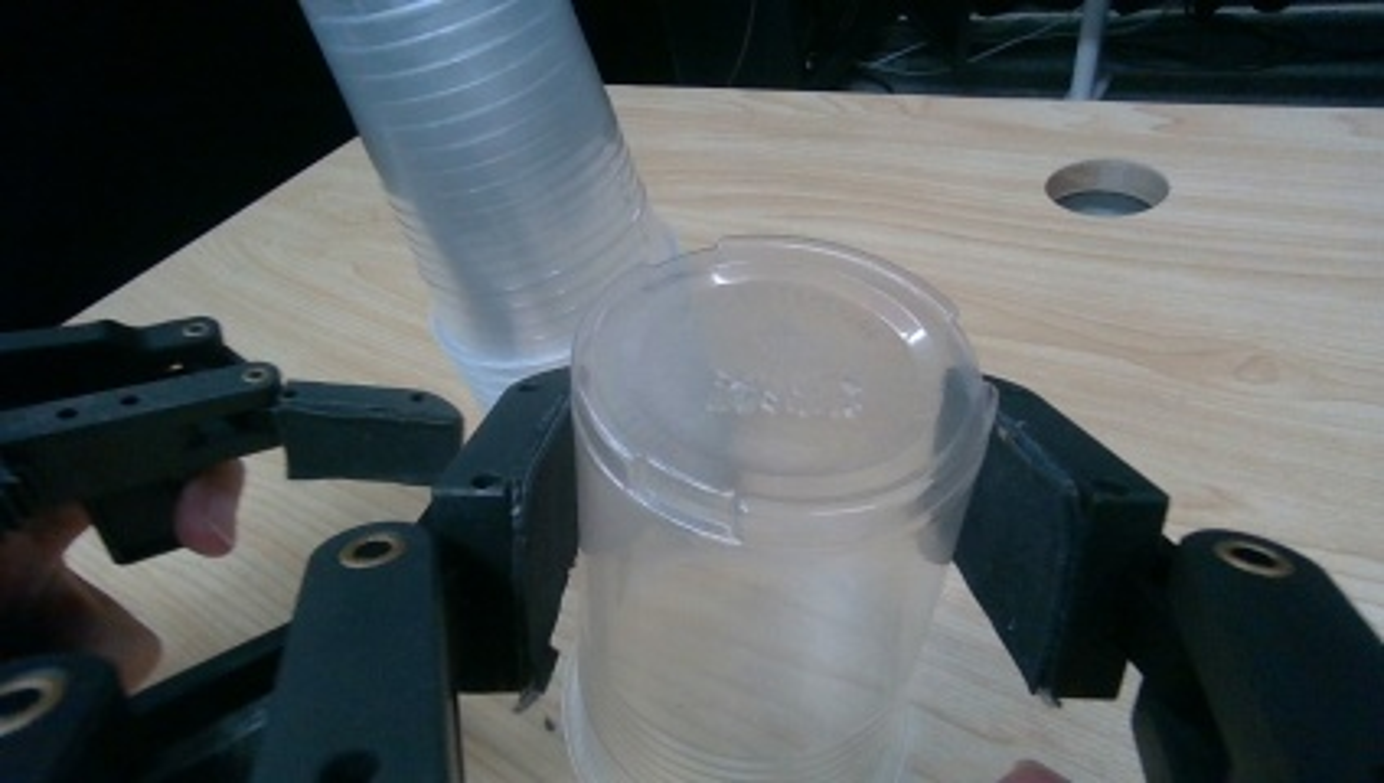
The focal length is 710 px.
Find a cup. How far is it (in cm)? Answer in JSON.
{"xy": [785, 396], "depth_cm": 8.4}
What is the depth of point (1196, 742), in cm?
6.2
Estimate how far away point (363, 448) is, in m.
0.163
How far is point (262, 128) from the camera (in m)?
0.928
